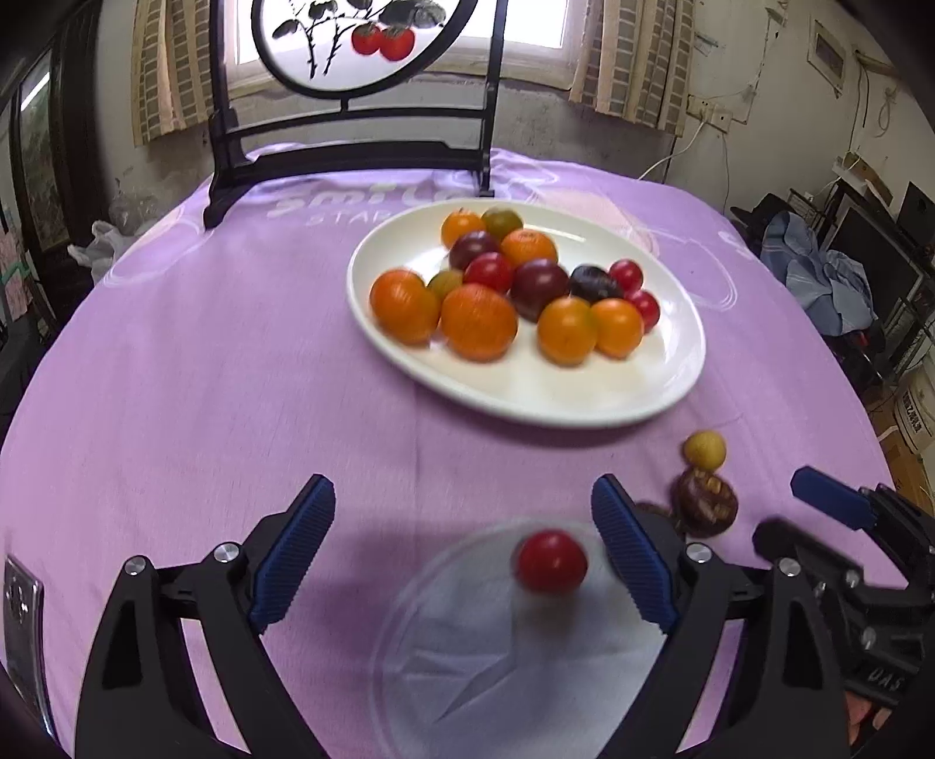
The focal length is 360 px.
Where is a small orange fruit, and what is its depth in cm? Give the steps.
Location: (566, 330)
Opposite edges: (567, 296), (567, 366)
Size in the image = 366 - 296 = 70 px
Actual size ≈ 4.1 cm
Distance = focal length · actual size / size in the image = 360 · 4.1 / 70 = 21.1 cm
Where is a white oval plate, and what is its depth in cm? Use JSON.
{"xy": [524, 388], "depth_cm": 20.3}
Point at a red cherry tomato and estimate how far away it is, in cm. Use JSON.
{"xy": [550, 560], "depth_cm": 12.9}
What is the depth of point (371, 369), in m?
0.210
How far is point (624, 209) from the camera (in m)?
0.391
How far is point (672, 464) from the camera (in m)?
0.184
